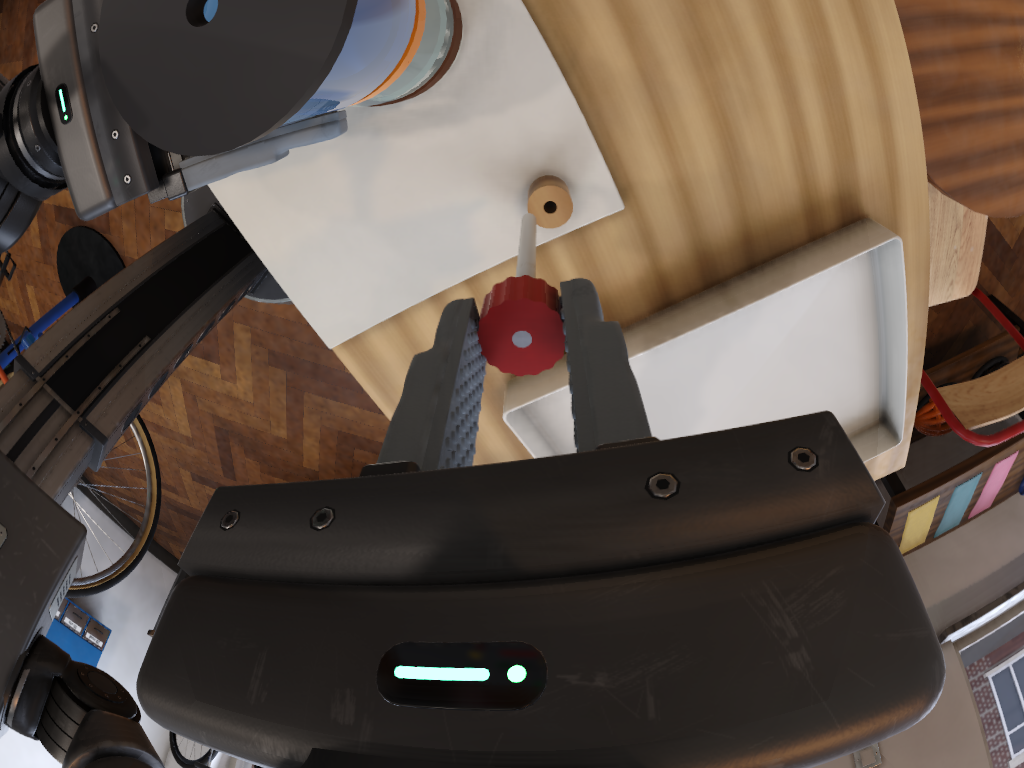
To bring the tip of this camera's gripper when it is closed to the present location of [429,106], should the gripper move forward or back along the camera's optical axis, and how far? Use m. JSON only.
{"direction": "forward", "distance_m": 0.144}

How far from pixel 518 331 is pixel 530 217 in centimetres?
11.1

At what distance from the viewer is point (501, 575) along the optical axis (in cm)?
5.4

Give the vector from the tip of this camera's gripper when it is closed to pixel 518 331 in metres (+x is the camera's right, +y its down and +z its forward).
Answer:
(-0.002, 0.007, -0.012)

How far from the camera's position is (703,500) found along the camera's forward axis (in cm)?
5.5

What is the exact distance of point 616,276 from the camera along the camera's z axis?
38.7cm

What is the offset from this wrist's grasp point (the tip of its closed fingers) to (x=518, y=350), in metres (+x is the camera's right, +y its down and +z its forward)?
(-0.001, 0.012, -0.008)

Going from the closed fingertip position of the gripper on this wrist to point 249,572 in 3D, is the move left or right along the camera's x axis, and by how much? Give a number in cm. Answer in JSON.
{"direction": "left", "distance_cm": 4.4}

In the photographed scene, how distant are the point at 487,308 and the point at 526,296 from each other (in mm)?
13

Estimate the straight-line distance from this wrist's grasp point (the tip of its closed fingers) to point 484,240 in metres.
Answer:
0.230

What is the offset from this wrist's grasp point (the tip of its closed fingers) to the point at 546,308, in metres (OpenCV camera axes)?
(0.007, 0.001, -0.017)

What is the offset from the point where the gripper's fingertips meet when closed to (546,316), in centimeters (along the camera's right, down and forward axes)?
(0.7, 0.3, -1.6)

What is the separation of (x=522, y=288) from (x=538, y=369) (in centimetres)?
2.6

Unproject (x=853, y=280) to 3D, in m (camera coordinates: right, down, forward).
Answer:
(0.332, -0.101, 0.363)

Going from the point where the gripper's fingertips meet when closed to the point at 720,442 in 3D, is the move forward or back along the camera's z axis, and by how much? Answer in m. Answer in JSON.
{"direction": "back", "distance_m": 0.089}

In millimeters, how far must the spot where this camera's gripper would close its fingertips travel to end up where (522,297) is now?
19

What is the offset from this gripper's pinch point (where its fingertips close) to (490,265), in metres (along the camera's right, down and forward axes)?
(-0.021, -0.074, 0.223)

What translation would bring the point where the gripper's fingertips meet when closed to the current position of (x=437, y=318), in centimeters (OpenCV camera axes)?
(-7.1, -3.7, 26.9)

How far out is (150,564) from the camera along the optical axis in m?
2.448

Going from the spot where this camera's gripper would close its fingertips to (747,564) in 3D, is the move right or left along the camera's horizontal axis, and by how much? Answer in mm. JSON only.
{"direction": "right", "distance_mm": 23}
